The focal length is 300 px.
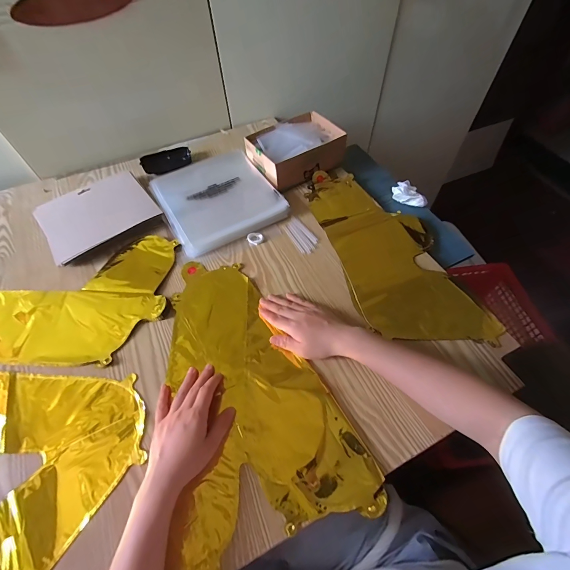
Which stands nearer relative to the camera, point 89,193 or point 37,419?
point 37,419

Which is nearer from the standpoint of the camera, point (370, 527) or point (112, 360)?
point (370, 527)

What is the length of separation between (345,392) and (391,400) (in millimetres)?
63

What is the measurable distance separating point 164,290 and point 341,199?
0.389 m

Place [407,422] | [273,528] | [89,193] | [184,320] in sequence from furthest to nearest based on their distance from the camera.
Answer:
[89,193] > [184,320] > [407,422] > [273,528]

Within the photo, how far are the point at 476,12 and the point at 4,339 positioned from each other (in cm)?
161.5

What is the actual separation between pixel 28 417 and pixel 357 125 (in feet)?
3.589

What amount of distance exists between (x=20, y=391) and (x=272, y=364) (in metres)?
0.362

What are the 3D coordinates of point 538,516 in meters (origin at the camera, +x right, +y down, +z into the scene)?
(0.230, 0.210, 0.276)

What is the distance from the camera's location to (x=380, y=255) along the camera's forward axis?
0.562 m

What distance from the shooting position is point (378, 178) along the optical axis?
688mm

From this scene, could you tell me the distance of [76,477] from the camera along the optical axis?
0.377 m

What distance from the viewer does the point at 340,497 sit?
0.355 metres

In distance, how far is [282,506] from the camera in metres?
0.354

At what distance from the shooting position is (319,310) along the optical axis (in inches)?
18.47

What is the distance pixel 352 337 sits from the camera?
41.7 centimetres

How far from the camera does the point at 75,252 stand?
1.869ft

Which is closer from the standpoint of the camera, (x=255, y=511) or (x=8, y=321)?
(x=255, y=511)

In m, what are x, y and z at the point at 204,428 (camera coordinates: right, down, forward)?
(-0.099, 0.176, 0.374)

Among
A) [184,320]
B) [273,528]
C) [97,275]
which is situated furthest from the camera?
[97,275]

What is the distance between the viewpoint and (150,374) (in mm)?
448

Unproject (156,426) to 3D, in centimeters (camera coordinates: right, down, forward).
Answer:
(-16.6, 18.3, 39.4)

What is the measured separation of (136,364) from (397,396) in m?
0.381
